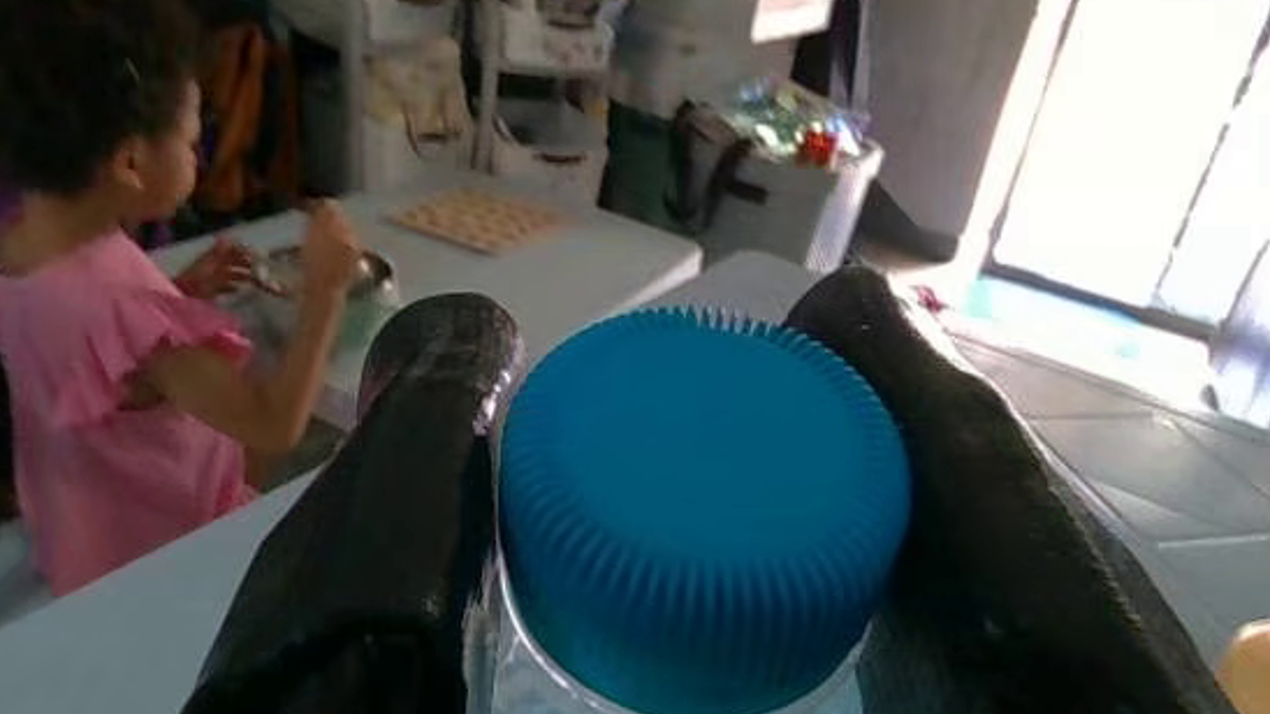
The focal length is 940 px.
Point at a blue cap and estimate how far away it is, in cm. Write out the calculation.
Pixel: (705, 471)
Opposite edges: (501, 516), (907, 516)
Span in the image = 907 - 501 = 406 px
Physical span ~ 2.9 cm
Depth = focal length * physical span / span in the image = 940 * 2.9 / 406 = 6.7 cm
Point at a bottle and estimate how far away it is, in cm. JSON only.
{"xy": [694, 566], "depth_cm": 6.1}
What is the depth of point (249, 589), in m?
0.063
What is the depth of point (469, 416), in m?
0.072
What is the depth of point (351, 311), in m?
1.012
